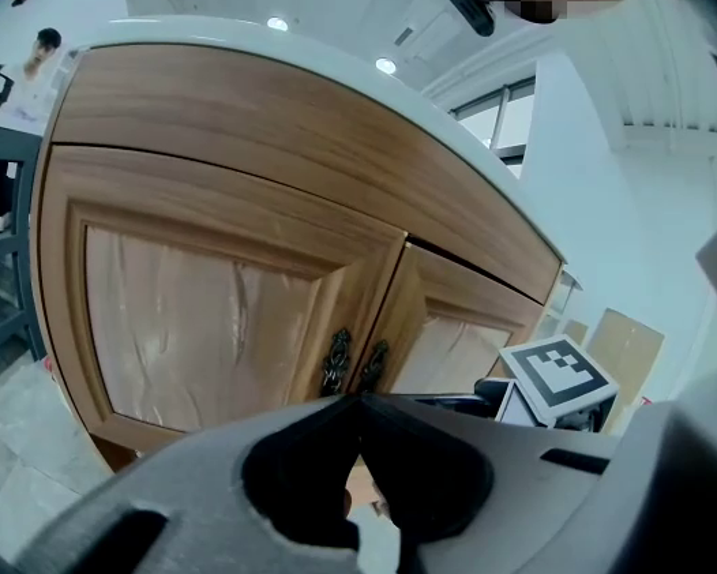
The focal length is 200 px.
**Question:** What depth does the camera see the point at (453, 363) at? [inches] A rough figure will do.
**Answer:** 9 in

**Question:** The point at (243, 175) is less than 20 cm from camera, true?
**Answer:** Yes

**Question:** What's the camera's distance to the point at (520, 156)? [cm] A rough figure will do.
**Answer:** 238 cm

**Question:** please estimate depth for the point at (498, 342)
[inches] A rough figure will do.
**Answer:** 9 in

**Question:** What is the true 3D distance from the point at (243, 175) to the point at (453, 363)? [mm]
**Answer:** 259 mm

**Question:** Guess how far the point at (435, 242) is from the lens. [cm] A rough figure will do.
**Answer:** 15 cm

